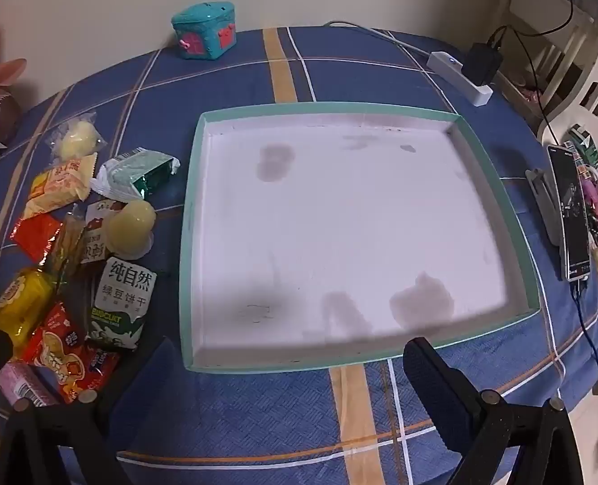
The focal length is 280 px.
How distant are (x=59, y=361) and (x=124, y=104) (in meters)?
0.34

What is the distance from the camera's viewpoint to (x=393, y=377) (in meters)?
0.18

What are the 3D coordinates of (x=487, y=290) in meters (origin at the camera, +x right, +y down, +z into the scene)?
(0.171, 0.040, 0.205)

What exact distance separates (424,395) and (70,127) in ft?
1.32

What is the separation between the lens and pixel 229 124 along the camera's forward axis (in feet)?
0.83

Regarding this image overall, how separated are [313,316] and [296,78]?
0.29 meters

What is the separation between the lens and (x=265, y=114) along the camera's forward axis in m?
0.25

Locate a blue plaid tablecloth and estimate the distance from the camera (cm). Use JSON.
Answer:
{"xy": [237, 412], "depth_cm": 16.2}

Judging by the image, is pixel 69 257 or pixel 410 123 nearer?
pixel 69 257

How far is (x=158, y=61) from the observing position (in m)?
0.35

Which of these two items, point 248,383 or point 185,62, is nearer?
point 248,383

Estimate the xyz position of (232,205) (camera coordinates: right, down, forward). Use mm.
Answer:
(-56, -31, 228)

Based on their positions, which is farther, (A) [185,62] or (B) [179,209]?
(A) [185,62]

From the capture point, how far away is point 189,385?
16.7 cm

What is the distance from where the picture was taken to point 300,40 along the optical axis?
36.6 cm

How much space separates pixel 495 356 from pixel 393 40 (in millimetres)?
505

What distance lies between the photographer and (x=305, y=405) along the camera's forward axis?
0.17 metres

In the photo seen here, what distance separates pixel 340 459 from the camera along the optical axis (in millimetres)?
149
